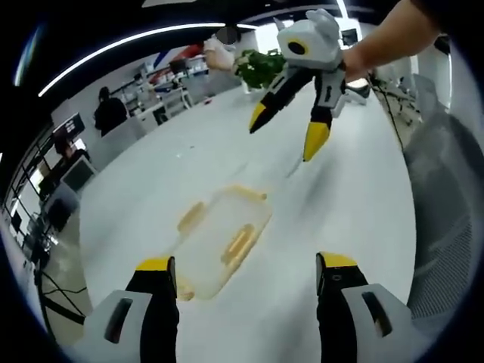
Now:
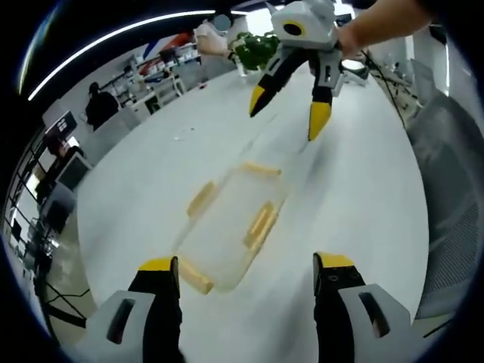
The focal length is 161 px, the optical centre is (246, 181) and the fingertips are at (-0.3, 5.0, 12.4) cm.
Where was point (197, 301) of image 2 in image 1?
[179, 306]
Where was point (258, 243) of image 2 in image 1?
[236, 262]
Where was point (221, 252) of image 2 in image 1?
[203, 267]
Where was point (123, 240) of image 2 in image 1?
[122, 245]
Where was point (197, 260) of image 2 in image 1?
[183, 271]
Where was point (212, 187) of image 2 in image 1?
[202, 207]
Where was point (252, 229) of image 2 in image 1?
[230, 249]
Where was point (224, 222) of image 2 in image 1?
[209, 240]
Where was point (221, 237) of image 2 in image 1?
[205, 253]
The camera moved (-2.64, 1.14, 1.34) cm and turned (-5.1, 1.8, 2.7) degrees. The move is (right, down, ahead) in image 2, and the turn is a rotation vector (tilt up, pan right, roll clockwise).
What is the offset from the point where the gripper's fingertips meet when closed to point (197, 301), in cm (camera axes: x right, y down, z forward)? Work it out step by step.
Same point in image 1: (179, 306)
Lens distortion: too large to triangulate
Estimated depth ≈ 14.5 cm
Right of the camera ≈ -5.8 cm
Down from the camera ≈ 14.2 cm
From the fingertips = (right, down, depth) - fingertips = (-5.8, 14.2, 14.5) - (-0.3, 5.0, 12.4) = (-5.5, 9.2, 2.1) cm
Between the fingers? no
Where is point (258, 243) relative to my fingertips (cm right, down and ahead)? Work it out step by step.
Same point in image 1: (236, 262)
Lens distortion: small
Corrected for the turn = (236, 262) rotated by (5.1, -1.8, -2.7) degrees = (235, 245)
Shift in x = 235 - 258 = -23 px
Pixels from centre = 235 - 246 = -11 px
Depth = (focal length · move right - pixels from centre · move ahead) / shift = (161 · (-2.64) - (-11) · 1.34) / (-23) = (-425.04 - (-14.74)) / (-23) = -410.3 / (-23) = 17.8 cm
Right of the camera ≈ 1.4 cm
Down from the camera ≈ 7.2 cm
From the fingertips = (right, down, depth) - fingertips = (1.4, 7.2, 17.8) - (-0.3, 5.0, 12.4) = (1.7, 2.2, 5.4) cm
Between the fingers? no
